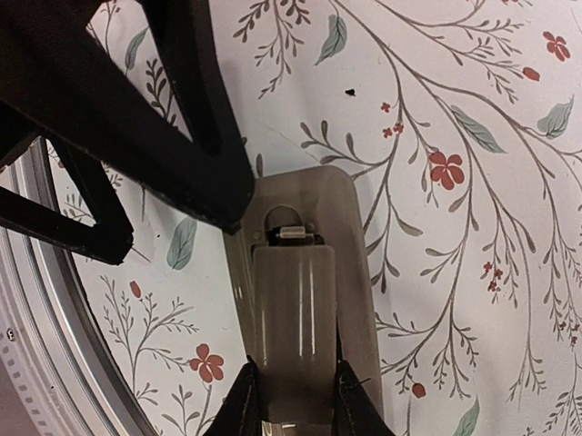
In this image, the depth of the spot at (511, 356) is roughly 10.3 cm.
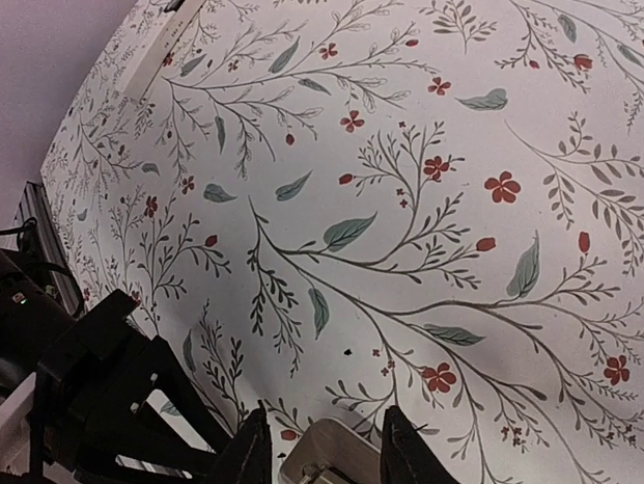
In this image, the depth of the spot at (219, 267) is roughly 22.2 cm.
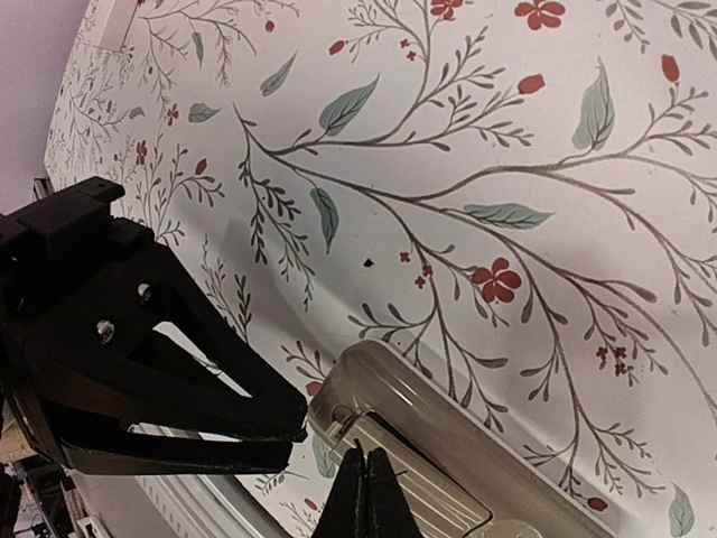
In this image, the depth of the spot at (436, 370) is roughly 13.2 cm.
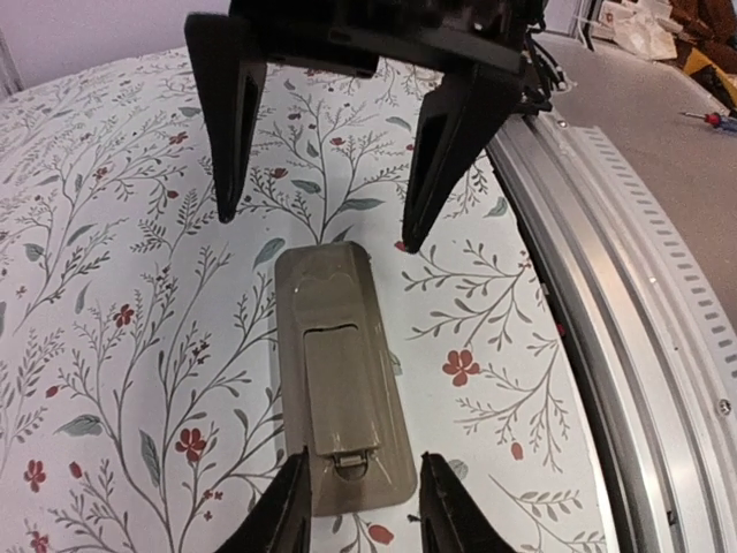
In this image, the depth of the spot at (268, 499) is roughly 7.0 cm.
